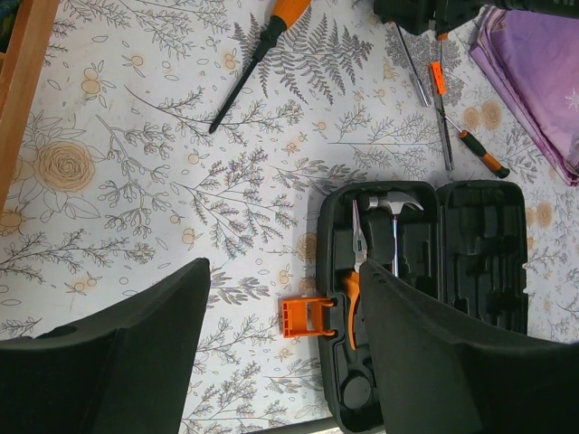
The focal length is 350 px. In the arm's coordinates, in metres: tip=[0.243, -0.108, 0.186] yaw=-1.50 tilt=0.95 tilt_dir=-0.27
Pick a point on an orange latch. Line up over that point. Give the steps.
Orange latch: at (304, 312)
Spot straight below the gripper: (200, 242)
Error right in the image ≈ 0.098 m
Error up in the image ≈ -0.070 m
Image right, in the arm's axes = (cos(yaw), sin(yaw)) = (cos(-1.50), sin(-1.50)) = (0.071, -0.997)
Image up, in the arm's axes = (-sin(yaw), cos(yaw)) = (0.997, 0.071)
Move = error right × image right + error up × image up = 0.098 × (0.071, -0.997) + (-0.070) × (0.997, 0.071) = (-0.063, -0.103) m
New position = tip + move = (0.243, -0.108) + (-0.063, -0.103) = (0.180, -0.211) m
Length of the move = √((-0.063)² + (-0.103)²) = 0.121 m
Lined up to begin with (within 0.02 m)? 0.121 ≥ 0.02, so no
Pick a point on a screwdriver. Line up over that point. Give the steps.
Screwdriver: at (286, 13)
Spot straight below the gripper: (200, 242)
Error right in the image ≈ 0.072 m
Error up in the image ≈ 0.208 m
Image right, in the arm's axes = (cos(yaw), sin(yaw)) = (cos(-1.50), sin(-1.50)) = (0.071, -0.997)
Image up, in the arm's axes = (-sin(yaw), cos(yaw)) = (0.997, 0.071)
Move = error right × image right + error up × image up = 0.072 × (0.071, -0.997) + 0.208 × (0.997, 0.071) = (0.212, -0.057) m
New position = tip + move = (0.243, -0.108) + (0.212, -0.057) = (0.455, -0.165) m
Length of the move = √(0.212² + (-0.057)²) = 0.220 m
Lined up to begin with (within 0.02 m)? 0.220 ≥ 0.02, so no
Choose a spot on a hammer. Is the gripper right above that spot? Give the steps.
Hammer: at (394, 201)
Spot straight below the gripper: (200, 242)
Error right in the image ≈ 0.194 m
Error up in the image ≈ 0.039 m
Image right, in the arm's axes = (cos(yaw), sin(yaw)) = (cos(-1.50), sin(-1.50)) = (0.071, -0.997)
Image up, in the arm's axes = (-sin(yaw), cos(yaw)) = (0.997, 0.071)
Move = error right × image right + error up × image up = 0.194 × (0.071, -0.997) + 0.039 × (0.997, 0.071) = (0.053, -0.191) m
New position = tip + move = (0.243, -0.108) + (0.053, -0.191) = (0.296, -0.299) m
Length of the move = √(0.053² + (-0.191)²) = 0.198 m
Lined up (within 0.02 m)? 0.198 ≥ 0.02, so no
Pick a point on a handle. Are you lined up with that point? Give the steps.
Handle: at (350, 287)
Spot straight below the gripper: (200, 242)
Error right in the image ≈ 0.140 m
Error up in the image ≈ -0.046 m
Image right, in the arm's axes = (cos(yaw), sin(yaw)) = (cos(-1.50), sin(-1.50)) = (0.071, -0.997)
Image up, in the arm's axes = (-sin(yaw), cos(yaw)) = (0.997, 0.071)
Move = error right × image right + error up × image up = 0.140 × (0.071, -0.997) + (-0.046) × (0.997, 0.071) = (-0.036, -0.143) m
New position = tip + move = (0.243, -0.108) + (-0.036, -0.143) = (0.207, -0.251) m
Length of the move = √((-0.036)² + (-0.143)²) = 0.147 m
Lined up (within 0.02 m)? 0.147 ≥ 0.02, so no
